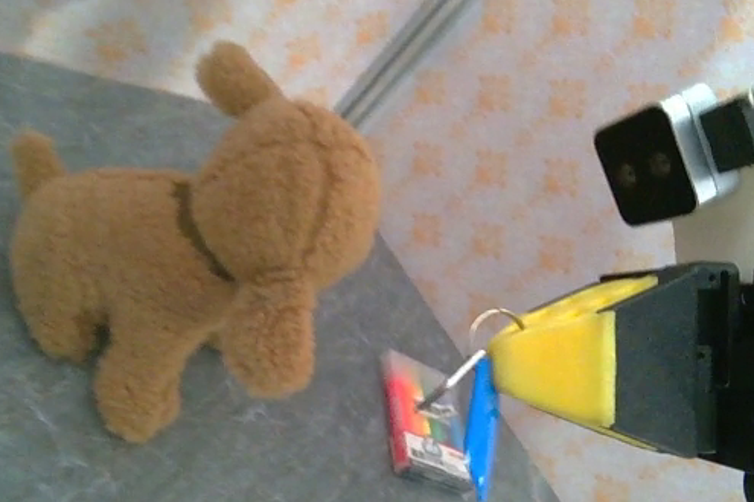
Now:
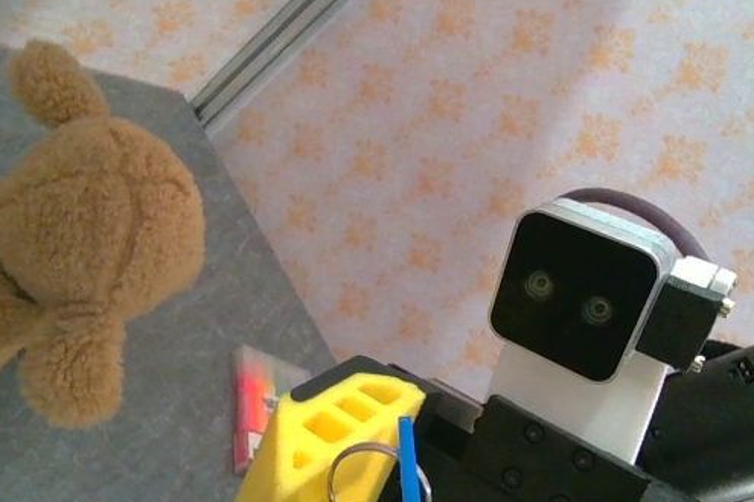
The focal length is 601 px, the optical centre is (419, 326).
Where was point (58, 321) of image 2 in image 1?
[257, 289]
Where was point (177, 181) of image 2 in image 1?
[359, 149]
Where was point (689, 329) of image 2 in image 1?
on the gripper
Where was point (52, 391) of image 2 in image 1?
[254, 358]
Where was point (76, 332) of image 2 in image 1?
[275, 297]
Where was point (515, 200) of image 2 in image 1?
hidden
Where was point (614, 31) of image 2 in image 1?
[744, 1]
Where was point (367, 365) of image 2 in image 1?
moved
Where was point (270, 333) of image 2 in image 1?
[409, 342]
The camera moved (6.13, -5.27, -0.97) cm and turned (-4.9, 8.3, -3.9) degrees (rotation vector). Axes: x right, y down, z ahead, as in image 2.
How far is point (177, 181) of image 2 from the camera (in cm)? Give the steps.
Same point in image 1: (359, 149)
Lens distortion: small
With the camera's turn undone = (359, 149) rotated by (4.9, -8.3, 3.9) degrees = (281, 79)
Disparity in x = 281 - 177 = 104 px
Pixels from centre = 281 - 419 = -138 px
Depth = (focal length * move right - pixels from centre * move ahead) / disparity = (601 * 6.13 - (-138) * (-0.97)) / 104 = (3684.13 - 133.86) / 104 = 3550.27 / 104 = 34.1 cm
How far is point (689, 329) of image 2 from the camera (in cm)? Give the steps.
Same point in image 1: it moves with the camera, so can't triangulate
Estimated depth: about 15.9 cm
